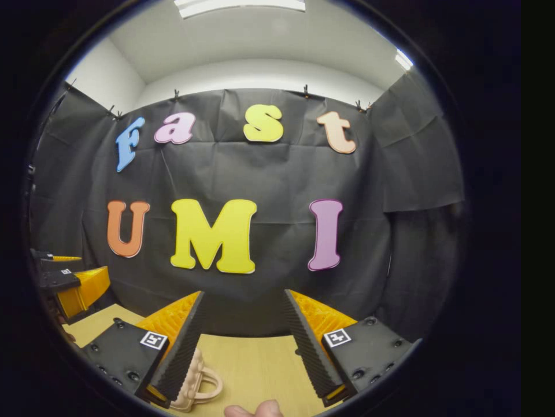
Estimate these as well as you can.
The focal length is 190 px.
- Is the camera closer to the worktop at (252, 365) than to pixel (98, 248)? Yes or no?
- Yes
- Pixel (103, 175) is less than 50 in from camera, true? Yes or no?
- Yes
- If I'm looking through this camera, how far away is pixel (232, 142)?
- Approx. 74.0 cm
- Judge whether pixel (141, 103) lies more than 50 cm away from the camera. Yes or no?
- Yes
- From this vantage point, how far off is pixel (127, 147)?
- Approx. 66.9 cm
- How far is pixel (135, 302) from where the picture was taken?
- Approx. 59.5 cm
